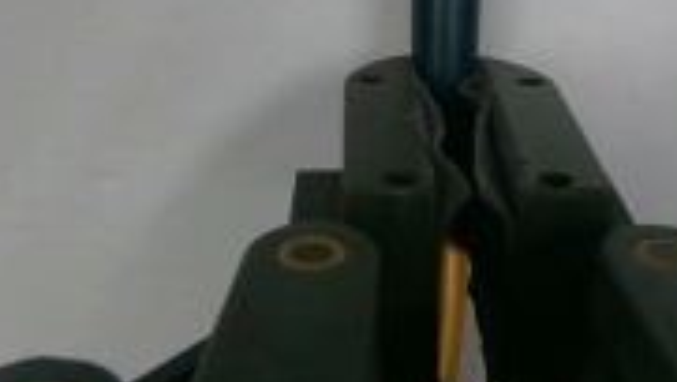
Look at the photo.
What is the depth value of point (417,350)? In meters, please. Answer in a sentence.

Point (417,350) sits about 0.081 meters away.

Point (338,350) is how far from the camera? In meters, please. Answer in a sentence.

I'd say 0.064 meters.

Please tell me the depth of point (518,58) as seen from the camera. In meters, please. Tell me briefly.

Approximately 0.108 meters.

Tell me whether point (185,342) is closer to the camera than point (529,200). Yes or no?

No.

What's the depth of point (375,91) in this frame? In meters, please. Tell me briefly.

Close to 0.091 meters.

Tell me the distance from the camera to point (342,241). In meters, please. Tell me briefly.

0.076 meters or so.

In three-dimensional space, how far apart are point (185,342) and point (417,350)? In meters, please. Tell me briefly.

~0.048 meters

